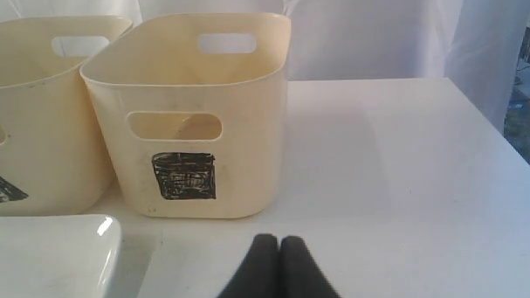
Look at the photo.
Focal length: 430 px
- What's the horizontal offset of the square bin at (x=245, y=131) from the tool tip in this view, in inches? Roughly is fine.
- 1 inch to the left, roughly.
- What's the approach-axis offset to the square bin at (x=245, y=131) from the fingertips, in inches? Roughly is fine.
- 8 inches in the pointing direction.
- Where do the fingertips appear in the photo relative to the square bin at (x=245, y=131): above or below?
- The fingertips appear below the square bin at (x=245, y=131) in the photo.
